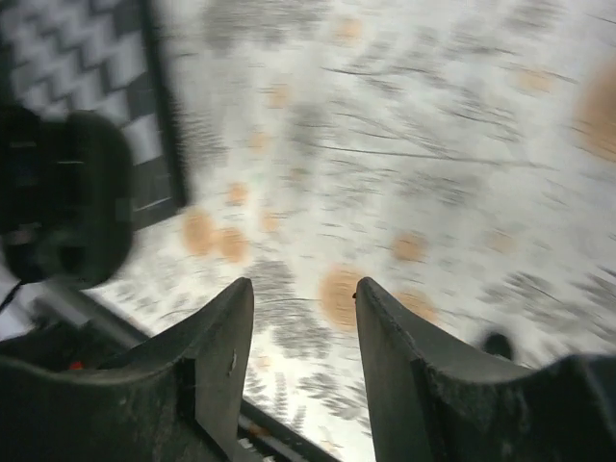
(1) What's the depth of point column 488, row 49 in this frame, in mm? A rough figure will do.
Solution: 202 millimeters.
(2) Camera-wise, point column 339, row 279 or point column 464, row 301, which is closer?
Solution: Point column 464, row 301.
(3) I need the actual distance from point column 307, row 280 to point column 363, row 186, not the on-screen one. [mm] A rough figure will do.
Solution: 75 millimeters.
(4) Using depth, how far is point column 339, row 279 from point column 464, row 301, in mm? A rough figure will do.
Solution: 78 millimeters.
